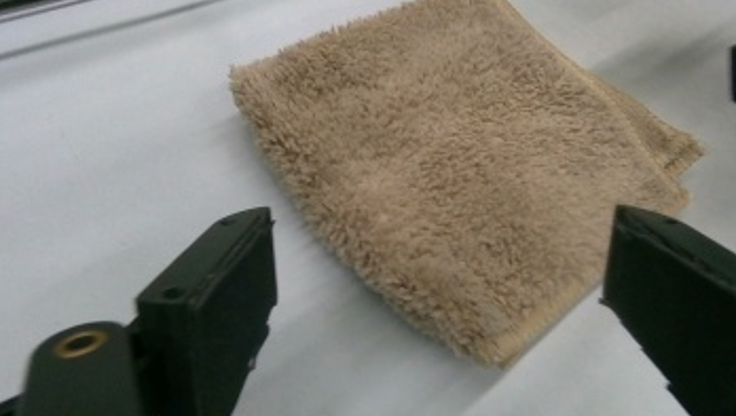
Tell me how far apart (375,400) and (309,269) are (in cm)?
4.3

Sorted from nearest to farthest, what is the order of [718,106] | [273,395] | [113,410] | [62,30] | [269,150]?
[113,410], [273,395], [269,150], [62,30], [718,106]

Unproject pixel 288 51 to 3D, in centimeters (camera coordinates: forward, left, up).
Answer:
(16.1, 2.8, 5.5)

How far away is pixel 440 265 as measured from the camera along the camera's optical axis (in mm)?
127

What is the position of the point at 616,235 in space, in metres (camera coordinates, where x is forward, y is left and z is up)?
(0.086, -0.048, -0.005)

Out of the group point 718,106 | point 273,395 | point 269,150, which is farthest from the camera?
point 718,106

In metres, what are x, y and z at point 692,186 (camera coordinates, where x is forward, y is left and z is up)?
(0.178, -0.132, 0.009)

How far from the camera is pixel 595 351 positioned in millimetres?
139

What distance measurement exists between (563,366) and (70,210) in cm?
15.8

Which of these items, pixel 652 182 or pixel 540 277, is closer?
pixel 540 277

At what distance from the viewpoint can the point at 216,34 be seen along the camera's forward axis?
0.622ft

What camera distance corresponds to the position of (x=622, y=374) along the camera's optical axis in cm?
13.6

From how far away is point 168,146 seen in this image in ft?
0.525

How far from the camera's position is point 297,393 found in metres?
0.125

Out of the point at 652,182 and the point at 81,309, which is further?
the point at 652,182

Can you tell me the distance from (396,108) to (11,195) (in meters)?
0.124

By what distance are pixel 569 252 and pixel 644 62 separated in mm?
137

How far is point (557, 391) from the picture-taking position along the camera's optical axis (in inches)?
5.18

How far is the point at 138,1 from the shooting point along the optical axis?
19.4 centimetres

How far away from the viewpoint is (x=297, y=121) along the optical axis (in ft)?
0.488

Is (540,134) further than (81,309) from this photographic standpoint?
Yes

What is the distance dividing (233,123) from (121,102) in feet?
0.132

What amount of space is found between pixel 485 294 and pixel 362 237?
0.124ft
